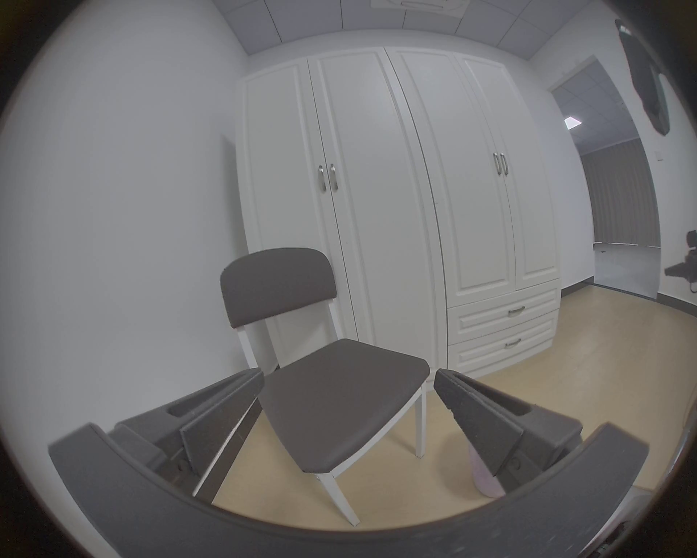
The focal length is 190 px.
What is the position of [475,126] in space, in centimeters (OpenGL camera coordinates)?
(59.4, 71.1, -61.2)

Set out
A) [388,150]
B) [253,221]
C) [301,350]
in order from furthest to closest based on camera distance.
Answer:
[301,350]
[253,221]
[388,150]

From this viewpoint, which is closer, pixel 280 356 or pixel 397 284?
pixel 397 284

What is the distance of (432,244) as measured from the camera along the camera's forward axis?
0.71m

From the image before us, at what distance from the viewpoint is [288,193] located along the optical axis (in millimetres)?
705

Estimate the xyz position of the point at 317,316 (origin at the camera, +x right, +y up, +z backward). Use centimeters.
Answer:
(-12.7, -15.7, -78.1)

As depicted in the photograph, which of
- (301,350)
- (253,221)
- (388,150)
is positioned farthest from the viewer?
(301,350)

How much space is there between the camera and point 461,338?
77.0cm

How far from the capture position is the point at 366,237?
0.72m

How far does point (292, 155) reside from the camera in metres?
0.68

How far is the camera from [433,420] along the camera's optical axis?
65.5 cm

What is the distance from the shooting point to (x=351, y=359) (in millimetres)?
544

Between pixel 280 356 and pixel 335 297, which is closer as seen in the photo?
pixel 335 297

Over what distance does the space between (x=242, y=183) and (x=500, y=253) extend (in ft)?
3.90

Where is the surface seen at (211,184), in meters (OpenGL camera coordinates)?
(-0.729, 0.506, -0.800)

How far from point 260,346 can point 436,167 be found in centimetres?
116.3

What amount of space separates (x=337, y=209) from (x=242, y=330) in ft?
1.79

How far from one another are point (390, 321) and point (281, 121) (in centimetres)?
100.0

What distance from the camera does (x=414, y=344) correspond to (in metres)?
0.79

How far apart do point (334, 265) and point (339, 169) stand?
15.20 inches

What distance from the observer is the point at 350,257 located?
737 mm

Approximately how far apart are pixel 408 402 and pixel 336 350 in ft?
0.95

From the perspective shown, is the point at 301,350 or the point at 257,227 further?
the point at 301,350
